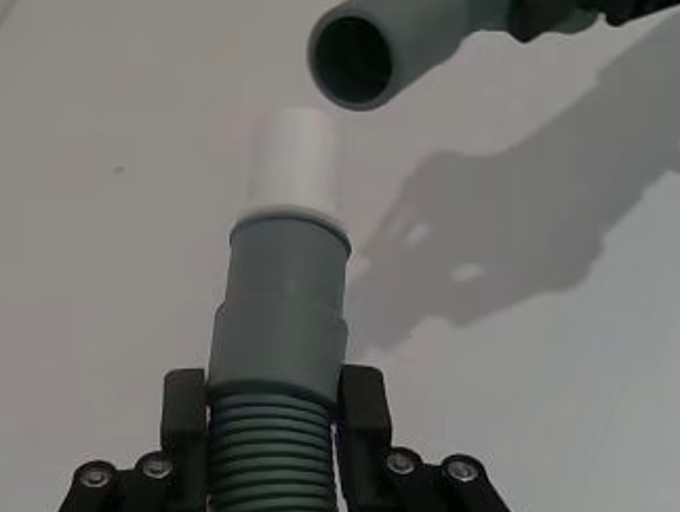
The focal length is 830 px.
The spot at pixel x=672, y=350 — depth, in cm? Digits only.
29.8

In terms of distance from the camera, does the spot at pixel x=489, y=24 exceed the spot at pixel x=386, y=470?
yep

Find the distance between the spot at pixel x=420, y=205 and the camera. I need it in cm. Digits only.
35.2

How long would a straight line from the spot at pixel x=424, y=426 to the spot at pixel x=314, y=386 be, in cm? Digits only.
16.1

How much more remote from the camera is the spot at pixel x=615, y=395 than the spot at pixel x=314, y=386, in cm? Digits only.
14.5

Along the viewing direction, how far away is the spot at pixel x=424, y=426, in cm? Digits only.
30.0

